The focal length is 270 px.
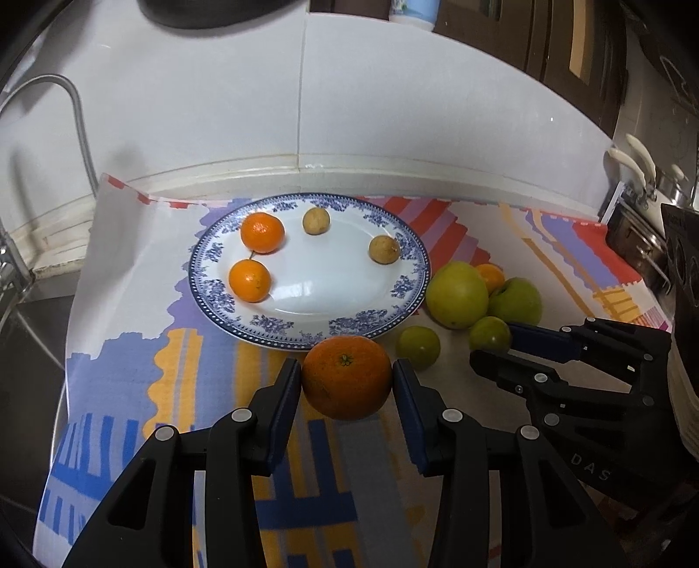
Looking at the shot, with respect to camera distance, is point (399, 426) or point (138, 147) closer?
point (399, 426)

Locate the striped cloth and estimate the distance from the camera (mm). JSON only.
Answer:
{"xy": [131, 372], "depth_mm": 142}

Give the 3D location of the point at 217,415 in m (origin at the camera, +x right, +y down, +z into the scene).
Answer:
(-0.077, 0.071, 0.135)

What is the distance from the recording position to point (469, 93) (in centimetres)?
24.7

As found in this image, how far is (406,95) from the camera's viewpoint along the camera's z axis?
0.817 feet

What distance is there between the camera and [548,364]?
178 millimetres

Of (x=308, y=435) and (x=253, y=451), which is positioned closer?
(x=253, y=451)

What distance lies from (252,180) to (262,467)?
0.303 metres

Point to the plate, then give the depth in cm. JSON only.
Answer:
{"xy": [376, 323], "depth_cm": 18.2}

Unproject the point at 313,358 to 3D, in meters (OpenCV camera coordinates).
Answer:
(-0.014, 0.027, 0.114)

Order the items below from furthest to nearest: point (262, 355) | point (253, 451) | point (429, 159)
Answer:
1. point (429, 159)
2. point (262, 355)
3. point (253, 451)

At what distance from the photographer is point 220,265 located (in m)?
0.216

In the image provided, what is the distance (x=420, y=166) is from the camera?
322mm

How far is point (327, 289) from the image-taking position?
215 millimetres

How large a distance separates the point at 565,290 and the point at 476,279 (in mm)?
199

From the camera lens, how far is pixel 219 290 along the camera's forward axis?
19.2 cm

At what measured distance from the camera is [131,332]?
16.5cm

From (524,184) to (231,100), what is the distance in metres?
0.462

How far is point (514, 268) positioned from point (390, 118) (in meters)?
0.233
